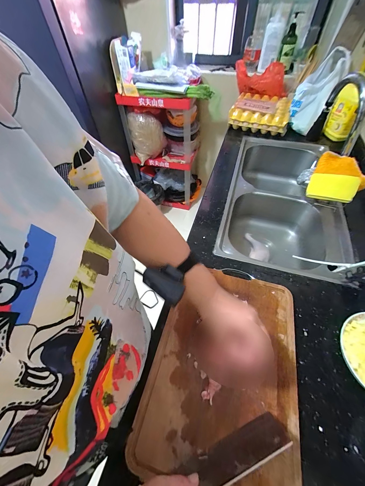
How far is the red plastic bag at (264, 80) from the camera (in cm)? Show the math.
Edge pixels: (236, 77), (284, 77)
True size ≈ 26.7 cm
Size in the image = 284 - 236 = 48 px
Focal length ≈ 200 px
Distance = focal length · true size / size in the image = 200 · 26.7 / 48 = 111.2 cm
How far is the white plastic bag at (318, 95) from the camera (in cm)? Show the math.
Edge pixels: (344, 48), (291, 128)
True size ≈ 47.3 cm
Size in the image = √((344 - 291)² + (128 - 48)²) = 96 px
Distance = focal length · true size / size in the image = 200 · 47.3 / 96 = 98.5 cm
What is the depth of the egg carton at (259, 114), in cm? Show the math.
Edge pixels: (228, 111), (289, 118)
True size ≈ 33.5 cm
Size in the image = √((289 - 228)² + (118 - 111)²) = 61 px
Distance = focal length · true size / size in the image = 200 · 33.5 / 61 = 109.8 cm
